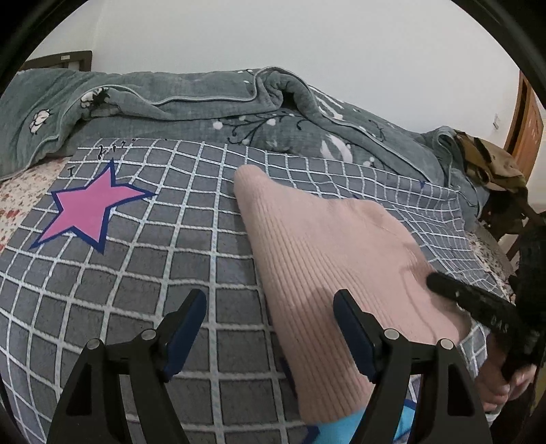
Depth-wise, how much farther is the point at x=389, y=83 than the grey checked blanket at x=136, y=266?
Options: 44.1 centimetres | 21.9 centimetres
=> 44.1 centimetres
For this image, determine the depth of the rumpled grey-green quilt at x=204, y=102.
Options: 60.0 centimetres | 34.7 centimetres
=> 34.7 centimetres
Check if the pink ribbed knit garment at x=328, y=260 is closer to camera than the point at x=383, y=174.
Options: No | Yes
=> Yes
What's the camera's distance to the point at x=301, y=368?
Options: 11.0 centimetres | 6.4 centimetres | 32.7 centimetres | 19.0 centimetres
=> 11.0 centimetres
